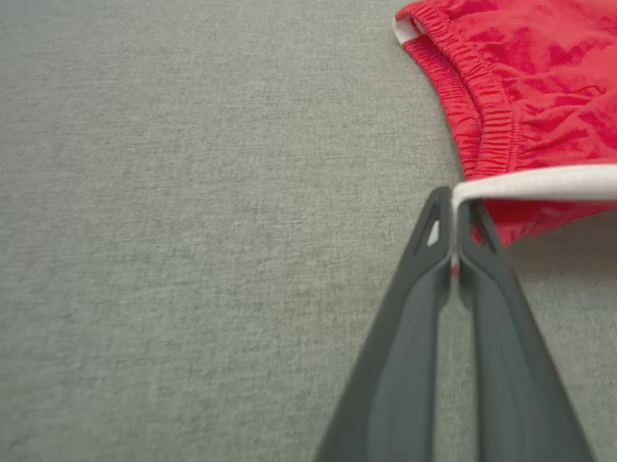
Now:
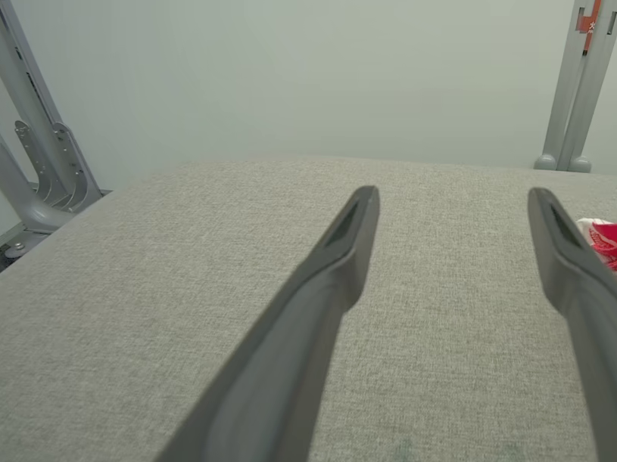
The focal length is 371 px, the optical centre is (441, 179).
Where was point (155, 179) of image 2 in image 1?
out of view
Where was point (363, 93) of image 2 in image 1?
out of view
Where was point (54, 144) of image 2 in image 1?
out of view
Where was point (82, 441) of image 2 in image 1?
out of view
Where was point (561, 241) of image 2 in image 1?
on the gripper
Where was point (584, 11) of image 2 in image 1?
out of view
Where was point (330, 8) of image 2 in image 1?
out of view
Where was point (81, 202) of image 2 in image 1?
out of view
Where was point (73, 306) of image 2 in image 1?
out of view
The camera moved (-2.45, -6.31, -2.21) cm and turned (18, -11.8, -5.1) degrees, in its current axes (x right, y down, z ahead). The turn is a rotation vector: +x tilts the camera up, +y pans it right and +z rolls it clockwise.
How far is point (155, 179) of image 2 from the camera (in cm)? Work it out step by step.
In image 1: out of view, so can't triangulate
Depth ≈ 36.4 cm
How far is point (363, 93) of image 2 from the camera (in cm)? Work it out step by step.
In image 1: out of view, so can't triangulate
Depth ≈ 66.1 cm
